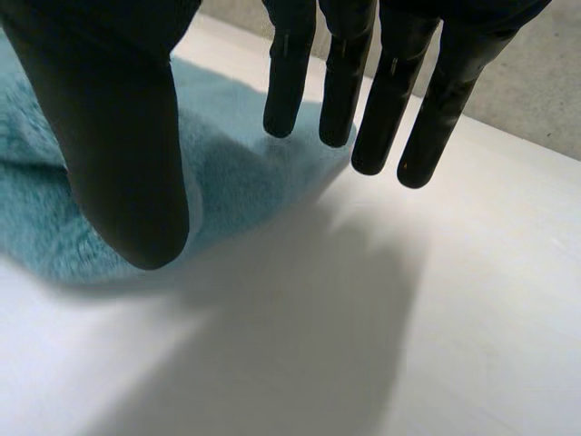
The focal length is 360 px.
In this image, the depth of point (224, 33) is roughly 0.62m.
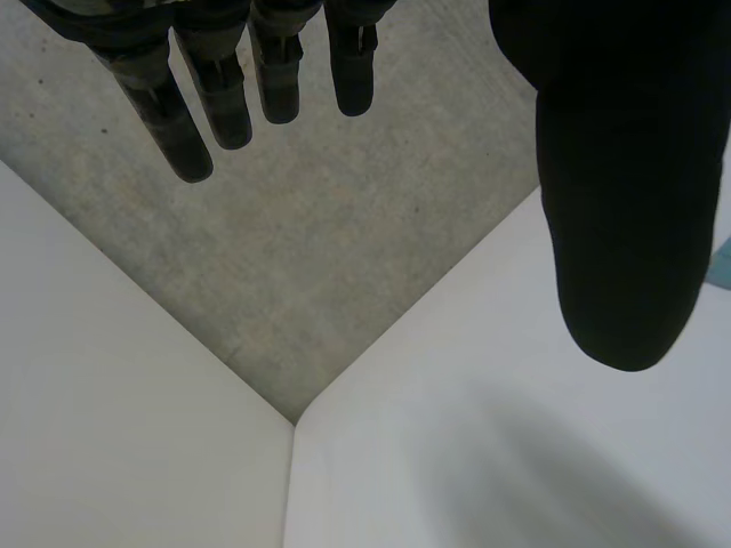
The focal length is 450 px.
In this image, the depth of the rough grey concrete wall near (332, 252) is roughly 0.65m.
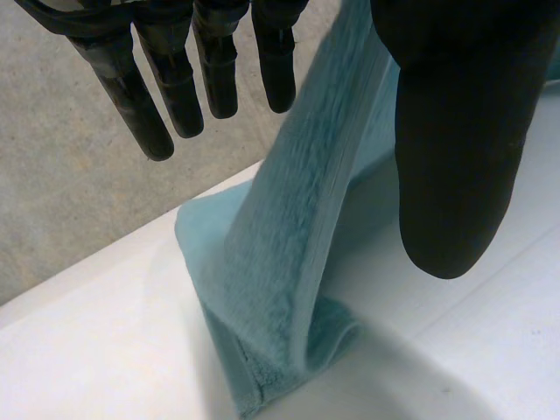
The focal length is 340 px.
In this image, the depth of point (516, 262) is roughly 0.17m.
